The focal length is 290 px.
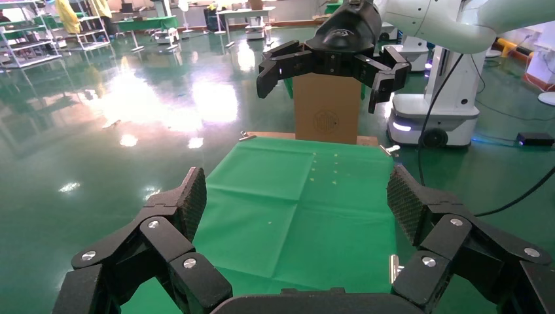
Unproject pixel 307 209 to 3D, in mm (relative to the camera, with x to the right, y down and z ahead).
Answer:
(84, 140, 823)

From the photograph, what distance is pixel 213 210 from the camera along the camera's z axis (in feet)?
2.67

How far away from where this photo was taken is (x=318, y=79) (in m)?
1.65

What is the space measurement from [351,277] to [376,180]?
1.265 feet

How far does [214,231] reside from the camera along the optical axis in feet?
2.45

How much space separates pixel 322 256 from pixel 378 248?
14.6cm

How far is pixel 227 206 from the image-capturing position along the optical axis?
2.717ft

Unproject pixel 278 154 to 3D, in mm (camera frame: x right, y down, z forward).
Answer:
(1, -22, 1060)

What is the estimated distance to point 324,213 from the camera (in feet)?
2.65

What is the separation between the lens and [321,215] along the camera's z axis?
0.80 m

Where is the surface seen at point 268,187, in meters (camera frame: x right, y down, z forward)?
(-0.032, 0.085, 0.903)

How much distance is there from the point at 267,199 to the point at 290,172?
6.29 inches

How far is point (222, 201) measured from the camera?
2.762 ft

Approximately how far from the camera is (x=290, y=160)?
1027mm

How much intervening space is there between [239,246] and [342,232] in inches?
10.60

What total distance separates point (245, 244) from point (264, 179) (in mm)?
269

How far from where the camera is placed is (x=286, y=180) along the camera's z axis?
934mm

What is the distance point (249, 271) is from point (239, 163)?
1.455ft
